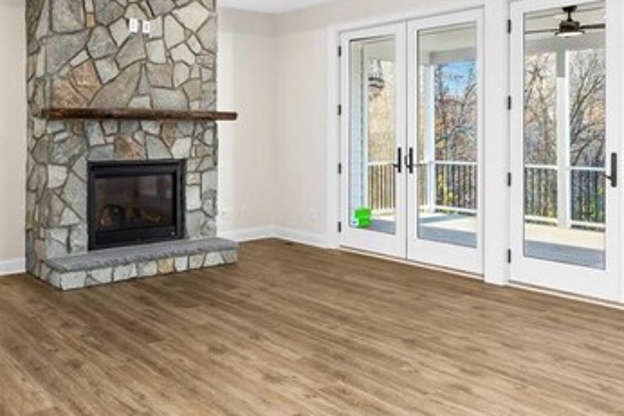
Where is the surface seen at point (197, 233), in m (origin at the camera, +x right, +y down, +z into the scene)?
(-1.20, 0.25, 6.45)

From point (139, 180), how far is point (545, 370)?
3.93m

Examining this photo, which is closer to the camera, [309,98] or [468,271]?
[468,271]

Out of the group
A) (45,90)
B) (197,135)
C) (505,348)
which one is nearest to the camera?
(505,348)

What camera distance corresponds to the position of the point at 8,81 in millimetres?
5403

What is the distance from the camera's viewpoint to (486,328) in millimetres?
4439

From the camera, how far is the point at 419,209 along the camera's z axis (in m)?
6.33

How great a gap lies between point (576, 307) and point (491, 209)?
3.40 ft

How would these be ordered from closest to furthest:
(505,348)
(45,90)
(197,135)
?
(505,348), (45,90), (197,135)

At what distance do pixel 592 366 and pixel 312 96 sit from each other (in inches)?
170

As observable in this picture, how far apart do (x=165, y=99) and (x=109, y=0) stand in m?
1.09

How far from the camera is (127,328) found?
163 inches

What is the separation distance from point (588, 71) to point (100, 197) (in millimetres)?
4284

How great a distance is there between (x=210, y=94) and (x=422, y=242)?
102 inches

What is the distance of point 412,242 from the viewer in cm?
640

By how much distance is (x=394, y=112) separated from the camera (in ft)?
21.1

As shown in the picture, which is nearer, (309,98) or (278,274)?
(278,274)

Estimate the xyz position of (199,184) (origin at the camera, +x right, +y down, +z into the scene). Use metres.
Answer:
(-1.18, -0.25, 6.42)

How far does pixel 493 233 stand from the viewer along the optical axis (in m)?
5.69

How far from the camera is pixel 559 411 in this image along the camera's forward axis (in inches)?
126

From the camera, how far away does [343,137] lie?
23.0 ft

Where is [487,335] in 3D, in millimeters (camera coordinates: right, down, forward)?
(1100, 797, 4287)
